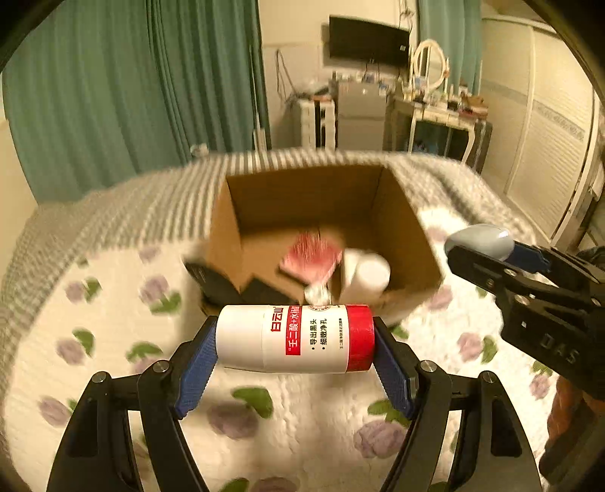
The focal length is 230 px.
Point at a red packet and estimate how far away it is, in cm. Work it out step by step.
Pixel: (312, 260)
Edges: (291, 247), (332, 273)
Span in the image = √((332 − 291)² + (273 − 247)²) = 49 px
Real span ≈ 6.8 cm
Depth = focal length × real span ÷ span in the image = 230 × 6.8 ÷ 49 = 31.9 cm
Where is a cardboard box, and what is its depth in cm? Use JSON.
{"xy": [360, 207], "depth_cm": 34.4}
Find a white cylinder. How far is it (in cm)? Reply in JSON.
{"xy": [370, 279], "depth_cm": 19.5}
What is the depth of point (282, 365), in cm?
10.0
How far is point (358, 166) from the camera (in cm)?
28.3
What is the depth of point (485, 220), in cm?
32.0
